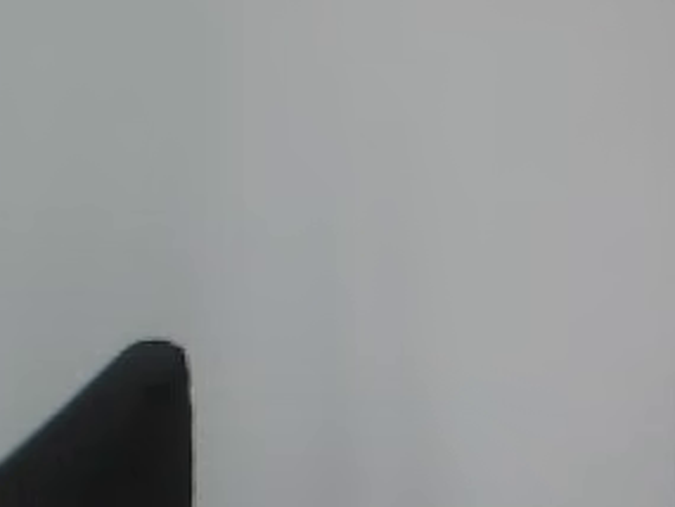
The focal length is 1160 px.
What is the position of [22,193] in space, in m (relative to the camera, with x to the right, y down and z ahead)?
(-0.113, -0.022, 0.429)

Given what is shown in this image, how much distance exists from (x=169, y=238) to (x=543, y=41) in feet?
0.532

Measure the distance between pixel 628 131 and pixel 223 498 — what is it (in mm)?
193

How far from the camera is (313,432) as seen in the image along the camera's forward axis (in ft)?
1.258

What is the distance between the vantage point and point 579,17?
451 mm

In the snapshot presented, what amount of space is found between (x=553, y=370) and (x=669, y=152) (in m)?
0.097

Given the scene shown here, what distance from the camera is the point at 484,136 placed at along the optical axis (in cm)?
42.9

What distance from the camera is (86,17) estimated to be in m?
0.464

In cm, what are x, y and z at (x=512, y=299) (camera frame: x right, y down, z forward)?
(6.0, 1.6, 40.0)

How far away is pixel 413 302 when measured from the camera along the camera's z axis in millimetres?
401

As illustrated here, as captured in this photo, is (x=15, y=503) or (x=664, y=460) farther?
(x=664, y=460)

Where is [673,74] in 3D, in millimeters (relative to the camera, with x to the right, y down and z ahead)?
(129, -68, 437)

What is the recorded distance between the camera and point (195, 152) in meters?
0.433

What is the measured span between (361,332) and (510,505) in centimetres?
7.4

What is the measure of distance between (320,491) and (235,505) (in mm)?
26

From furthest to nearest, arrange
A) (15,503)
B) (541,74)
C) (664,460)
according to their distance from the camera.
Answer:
(541,74) > (664,460) > (15,503)

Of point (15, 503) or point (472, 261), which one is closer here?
point (15, 503)

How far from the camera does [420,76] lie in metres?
0.443

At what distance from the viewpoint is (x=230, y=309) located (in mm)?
404

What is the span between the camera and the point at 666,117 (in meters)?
0.429

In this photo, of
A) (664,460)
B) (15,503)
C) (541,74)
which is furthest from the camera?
(541,74)

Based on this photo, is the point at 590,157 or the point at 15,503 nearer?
the point at 15,503

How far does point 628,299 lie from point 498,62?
0.107 m
